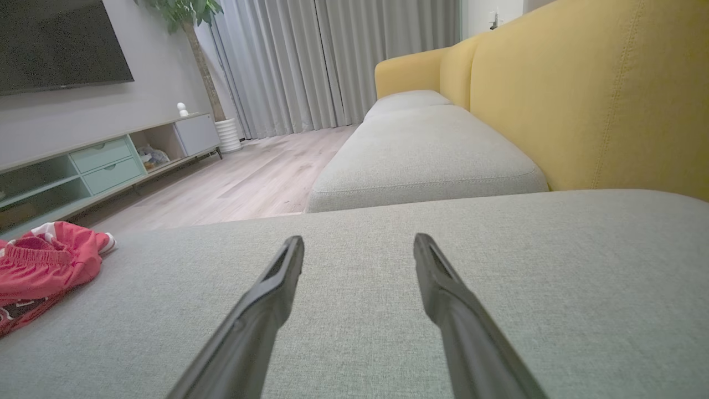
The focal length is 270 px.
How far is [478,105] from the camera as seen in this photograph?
1264 mm

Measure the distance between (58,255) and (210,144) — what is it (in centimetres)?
279.9

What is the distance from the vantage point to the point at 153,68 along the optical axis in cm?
258.2

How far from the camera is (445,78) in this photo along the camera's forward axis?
2.075 m

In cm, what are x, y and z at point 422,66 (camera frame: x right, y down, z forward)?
(62.8, -143.0, 250.7)

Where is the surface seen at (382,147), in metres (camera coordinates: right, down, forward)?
(0.083, -0.222, 0.822)

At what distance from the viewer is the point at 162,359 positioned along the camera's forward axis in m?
0.230

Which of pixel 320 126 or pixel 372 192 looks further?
pixel 320 126

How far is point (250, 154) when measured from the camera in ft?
9.687

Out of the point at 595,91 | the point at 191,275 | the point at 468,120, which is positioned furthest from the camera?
the point at 468,120

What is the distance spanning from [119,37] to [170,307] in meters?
3.182

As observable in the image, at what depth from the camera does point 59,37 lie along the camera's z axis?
1.739 meters

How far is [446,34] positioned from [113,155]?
339.1cm

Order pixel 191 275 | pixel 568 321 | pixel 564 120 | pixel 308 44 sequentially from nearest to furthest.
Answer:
pixel 568 321, pixel 191 275, pixel 564 120, pixel 308 44

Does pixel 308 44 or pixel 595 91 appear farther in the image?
pixel 308 44

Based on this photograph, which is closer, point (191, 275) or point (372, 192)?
point (191, 275)

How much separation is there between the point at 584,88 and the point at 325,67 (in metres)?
3.424

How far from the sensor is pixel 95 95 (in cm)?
206.1

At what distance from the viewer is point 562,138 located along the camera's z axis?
22.13 inches

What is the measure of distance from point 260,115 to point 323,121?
2.936 feet

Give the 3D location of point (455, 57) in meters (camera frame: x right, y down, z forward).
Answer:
(0.622, -1.020, 1.678)

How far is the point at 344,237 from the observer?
357 millimetres

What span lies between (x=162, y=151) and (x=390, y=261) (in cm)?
297.0
